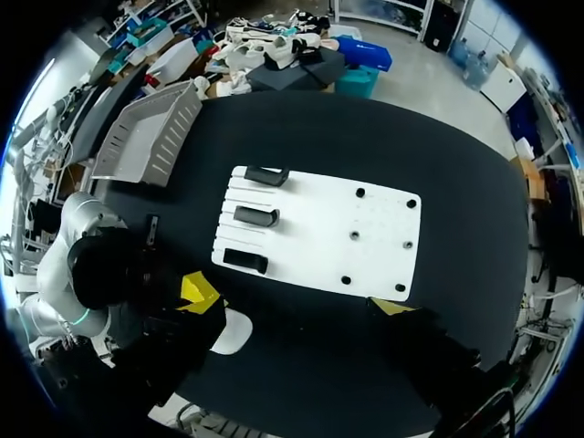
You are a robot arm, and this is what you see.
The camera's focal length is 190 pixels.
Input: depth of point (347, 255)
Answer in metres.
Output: 0.251 metres
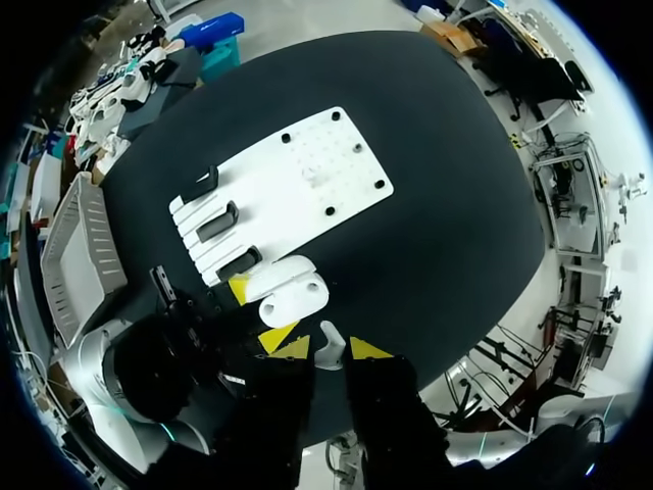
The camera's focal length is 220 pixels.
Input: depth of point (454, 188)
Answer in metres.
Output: 0.311 metres
